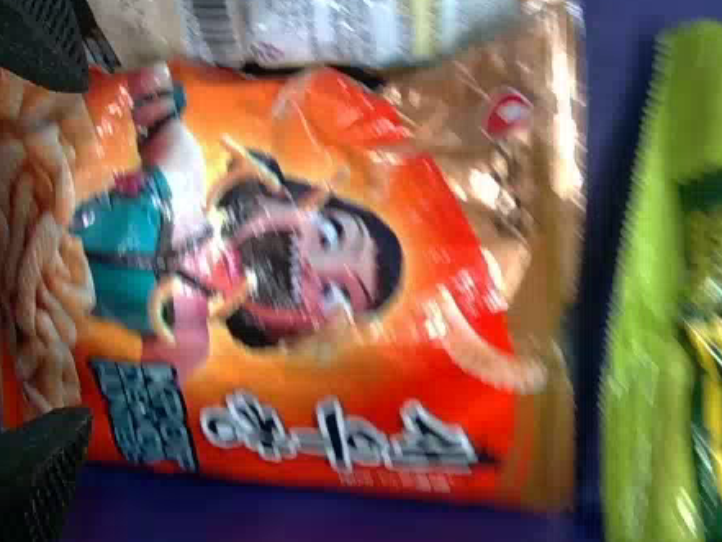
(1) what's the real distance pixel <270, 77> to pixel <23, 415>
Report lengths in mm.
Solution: 160 mm.
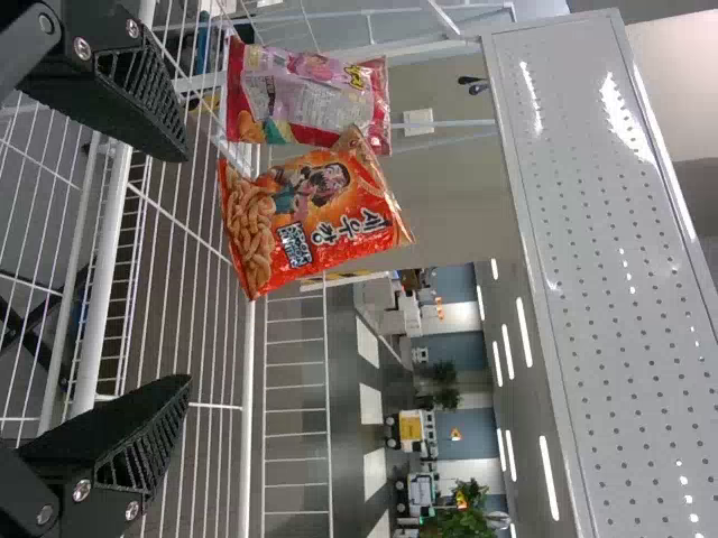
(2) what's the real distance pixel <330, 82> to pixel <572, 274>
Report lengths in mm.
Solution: 382 mm.
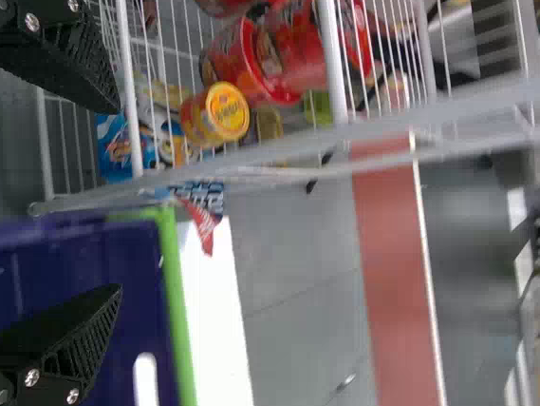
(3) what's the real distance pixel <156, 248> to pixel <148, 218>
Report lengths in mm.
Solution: 27 mm.
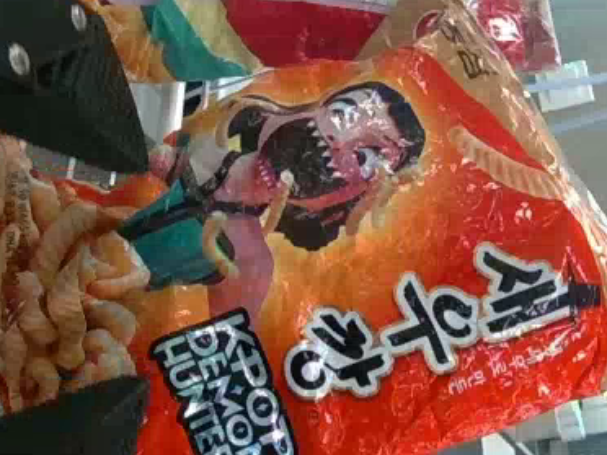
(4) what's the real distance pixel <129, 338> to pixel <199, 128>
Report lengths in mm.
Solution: 69 mm.
